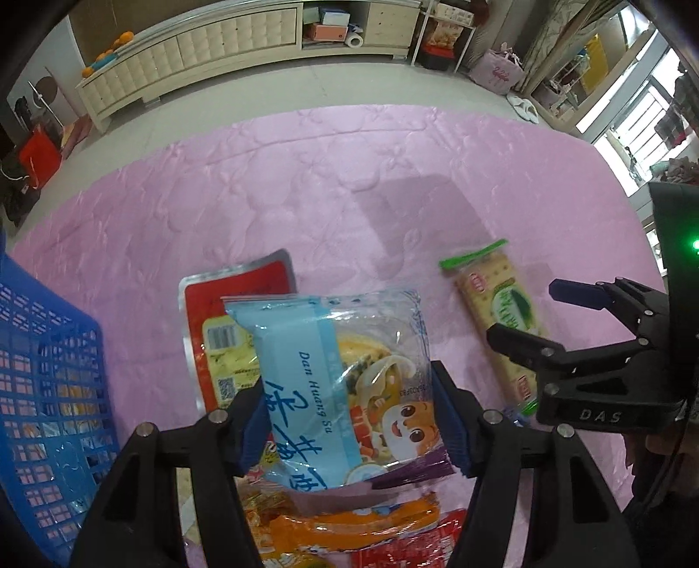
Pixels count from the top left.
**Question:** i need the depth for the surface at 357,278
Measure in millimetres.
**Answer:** ~167 millimetres

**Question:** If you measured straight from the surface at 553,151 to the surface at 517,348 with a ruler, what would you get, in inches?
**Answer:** ~13.4 inches

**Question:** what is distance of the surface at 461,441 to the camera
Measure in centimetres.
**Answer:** ~7.0 centimetres

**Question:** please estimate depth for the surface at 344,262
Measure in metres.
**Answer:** ~0.170 metres

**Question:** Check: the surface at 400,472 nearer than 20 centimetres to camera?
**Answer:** Yes

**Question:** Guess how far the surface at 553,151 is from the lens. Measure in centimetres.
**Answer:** ~26.5 centimetres

